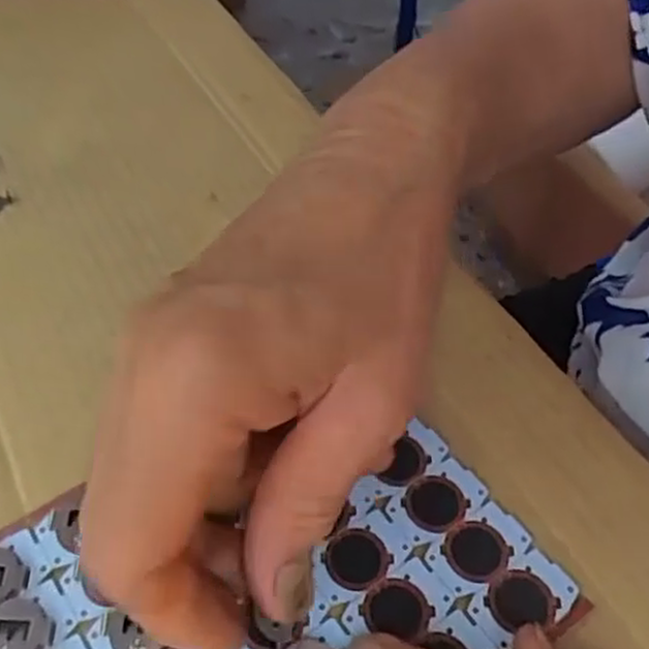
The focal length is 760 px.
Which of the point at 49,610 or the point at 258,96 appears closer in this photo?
the point at 49,610

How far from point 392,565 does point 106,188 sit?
204mm

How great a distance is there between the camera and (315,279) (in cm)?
16.9

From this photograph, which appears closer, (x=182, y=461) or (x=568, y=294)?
(x=182, y=461)

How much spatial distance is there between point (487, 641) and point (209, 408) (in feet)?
0.36

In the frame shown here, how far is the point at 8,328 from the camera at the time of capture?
0.915 ft

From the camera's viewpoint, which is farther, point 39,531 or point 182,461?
point 39,531

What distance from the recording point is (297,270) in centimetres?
16.9

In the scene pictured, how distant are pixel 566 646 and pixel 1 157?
0.30 metres

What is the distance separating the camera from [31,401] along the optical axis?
0.26m

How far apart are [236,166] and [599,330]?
16.8 cm

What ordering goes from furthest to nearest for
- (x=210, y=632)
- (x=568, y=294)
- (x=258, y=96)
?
(x=568, y=294) → (x=258, y=96) → (x=210, y=632)

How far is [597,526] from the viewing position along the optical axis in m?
0.23

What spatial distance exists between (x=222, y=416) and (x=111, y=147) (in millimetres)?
224

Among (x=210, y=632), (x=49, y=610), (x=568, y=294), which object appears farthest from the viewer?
(x=568, y=294)

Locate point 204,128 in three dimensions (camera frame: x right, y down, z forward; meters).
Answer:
(-0.057, -0.093, 0.356)

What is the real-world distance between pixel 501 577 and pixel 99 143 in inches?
10.00

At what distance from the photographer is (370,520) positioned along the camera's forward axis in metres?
0.23

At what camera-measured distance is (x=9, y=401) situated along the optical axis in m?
0.26

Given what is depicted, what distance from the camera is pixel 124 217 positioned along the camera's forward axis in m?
0.32

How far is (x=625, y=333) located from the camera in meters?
0.29

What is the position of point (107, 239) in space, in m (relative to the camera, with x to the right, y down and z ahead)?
(-0.090, -0.035, 0.312)

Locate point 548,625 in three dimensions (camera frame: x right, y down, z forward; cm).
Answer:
(6.1, 8.2, 21.4)
